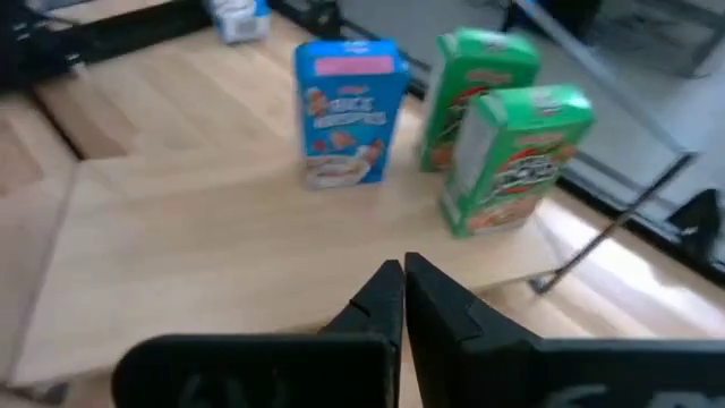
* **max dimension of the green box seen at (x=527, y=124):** 13.1 cm
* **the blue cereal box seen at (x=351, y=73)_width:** 7.4 cm
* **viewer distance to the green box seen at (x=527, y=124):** 23.0 cm
